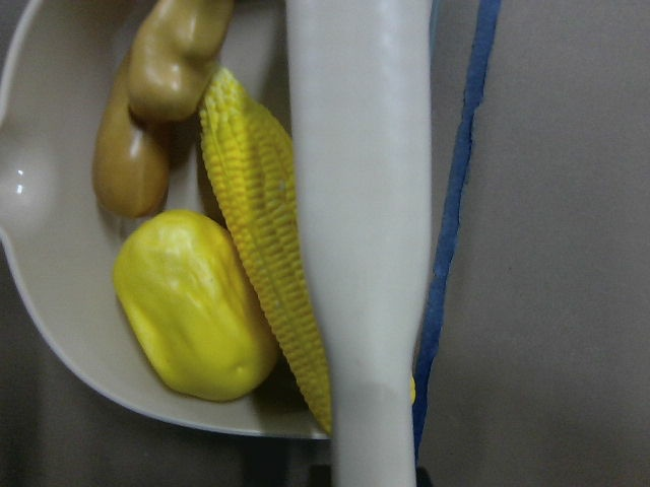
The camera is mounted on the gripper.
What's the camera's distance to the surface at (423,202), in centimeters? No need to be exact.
Approximately 12 centimeters
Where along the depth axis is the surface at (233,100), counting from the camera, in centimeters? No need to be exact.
Approximately 21 centimeters
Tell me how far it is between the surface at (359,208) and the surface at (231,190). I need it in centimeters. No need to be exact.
Approximately 11 centimeters
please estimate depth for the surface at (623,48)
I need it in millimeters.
Approximately 223 millimeters
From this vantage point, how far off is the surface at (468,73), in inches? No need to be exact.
Approximately 9 inches
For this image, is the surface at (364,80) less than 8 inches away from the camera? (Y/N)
Y
